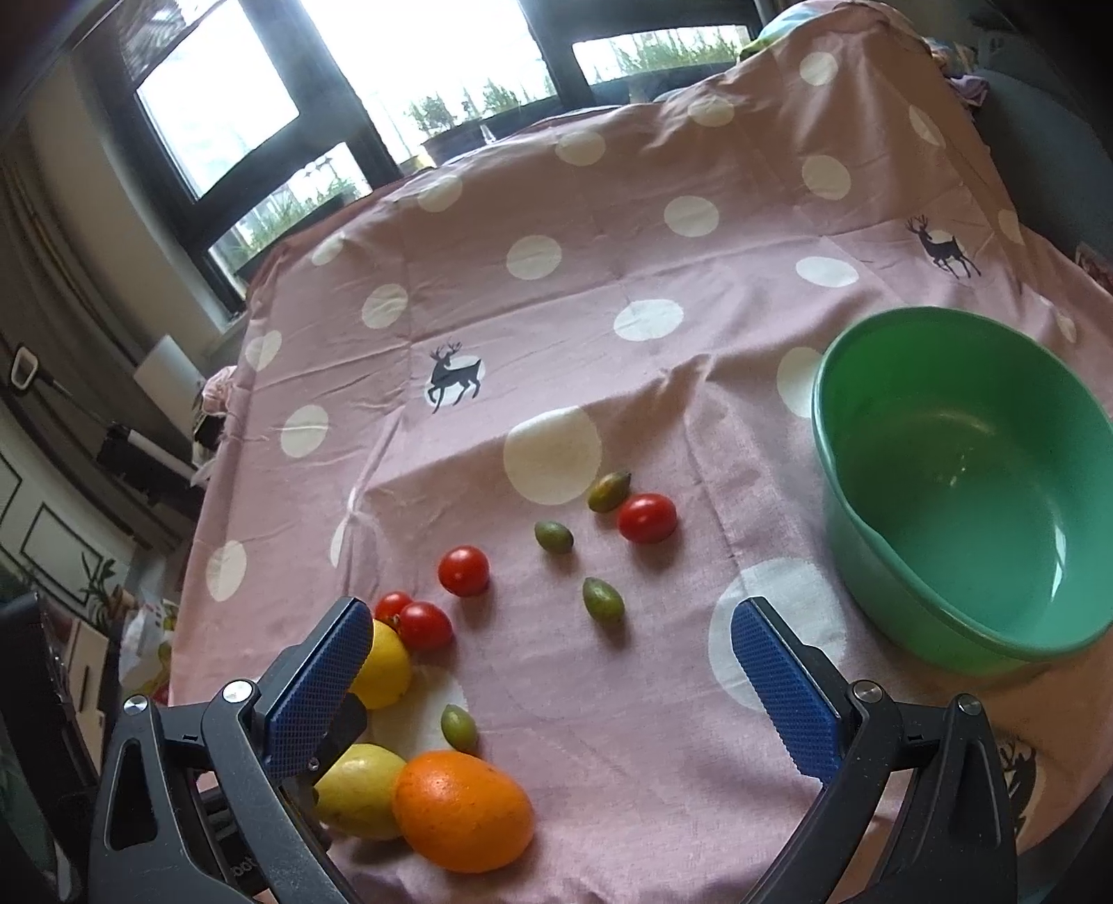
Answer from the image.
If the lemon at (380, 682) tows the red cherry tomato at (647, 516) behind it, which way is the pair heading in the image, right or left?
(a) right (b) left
b
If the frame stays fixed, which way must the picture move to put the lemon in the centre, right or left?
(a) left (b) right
b
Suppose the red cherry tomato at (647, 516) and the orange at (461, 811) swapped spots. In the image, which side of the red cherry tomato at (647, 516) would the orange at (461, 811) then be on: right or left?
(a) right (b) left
a
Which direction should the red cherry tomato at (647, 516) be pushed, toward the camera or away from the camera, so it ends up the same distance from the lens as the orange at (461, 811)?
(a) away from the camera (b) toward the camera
b
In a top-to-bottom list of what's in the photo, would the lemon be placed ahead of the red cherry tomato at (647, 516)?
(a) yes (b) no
b
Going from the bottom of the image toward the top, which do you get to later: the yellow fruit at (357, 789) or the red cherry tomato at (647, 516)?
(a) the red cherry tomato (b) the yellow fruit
a
